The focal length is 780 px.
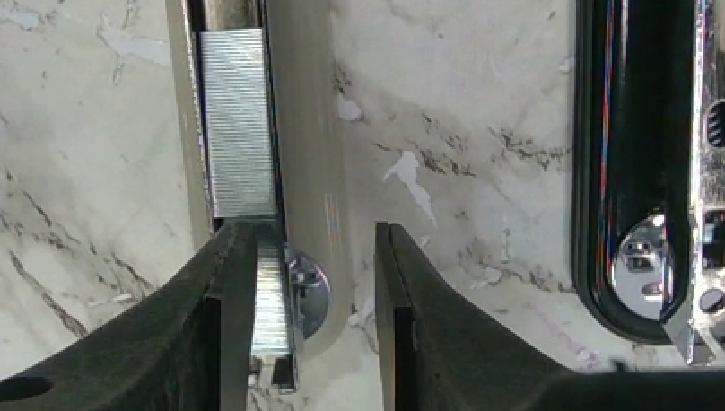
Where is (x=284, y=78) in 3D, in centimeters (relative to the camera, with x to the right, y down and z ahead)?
(-1.8, -2.9, 17.2)

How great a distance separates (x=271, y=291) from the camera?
16.2 cm

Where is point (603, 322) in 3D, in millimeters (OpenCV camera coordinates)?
(57, 27, 190)

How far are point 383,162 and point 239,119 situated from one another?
0.145ft

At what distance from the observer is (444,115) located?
6.97 inches

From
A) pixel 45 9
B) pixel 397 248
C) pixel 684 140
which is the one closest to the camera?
pixel 397 248

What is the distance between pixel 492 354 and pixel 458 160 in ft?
0.330

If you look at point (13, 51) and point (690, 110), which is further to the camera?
point (13, 51)

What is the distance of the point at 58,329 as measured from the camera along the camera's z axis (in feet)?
0.675

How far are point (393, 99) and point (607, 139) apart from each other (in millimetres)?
47

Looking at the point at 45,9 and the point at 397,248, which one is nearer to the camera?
the point at 397,248

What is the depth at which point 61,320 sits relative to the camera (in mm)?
205

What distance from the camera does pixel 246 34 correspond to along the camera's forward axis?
5.63 inches

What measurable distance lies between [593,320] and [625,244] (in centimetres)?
2.9

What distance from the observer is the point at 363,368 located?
20.7 cm

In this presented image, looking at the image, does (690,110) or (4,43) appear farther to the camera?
(4,43)

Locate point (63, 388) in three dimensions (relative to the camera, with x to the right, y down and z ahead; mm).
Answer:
(-28, 17, 73)

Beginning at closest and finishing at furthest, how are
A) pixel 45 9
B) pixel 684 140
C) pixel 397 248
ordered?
pixel 397 248
pixel 684 140
pixel 45 9

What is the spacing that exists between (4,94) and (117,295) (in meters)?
0.057

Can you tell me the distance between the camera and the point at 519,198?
0.605ft

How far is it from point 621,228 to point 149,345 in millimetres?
120

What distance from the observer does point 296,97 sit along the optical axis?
0.174 m

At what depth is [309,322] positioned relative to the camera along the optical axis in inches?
7.48
